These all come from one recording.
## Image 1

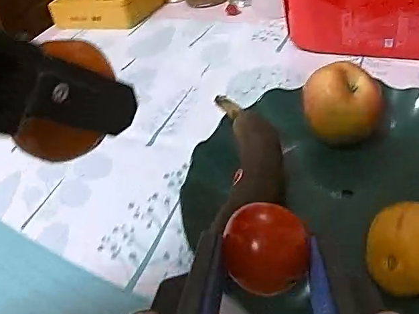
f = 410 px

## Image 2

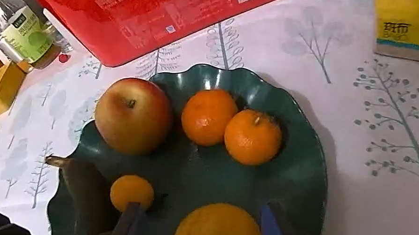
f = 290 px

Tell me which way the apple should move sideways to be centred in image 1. left
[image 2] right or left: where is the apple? left
